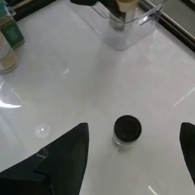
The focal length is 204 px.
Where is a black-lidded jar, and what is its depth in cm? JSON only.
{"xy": [126, 130], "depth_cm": 32.0}
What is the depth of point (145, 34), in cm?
53.2
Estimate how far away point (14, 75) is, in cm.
46.2
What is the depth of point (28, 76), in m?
0.464
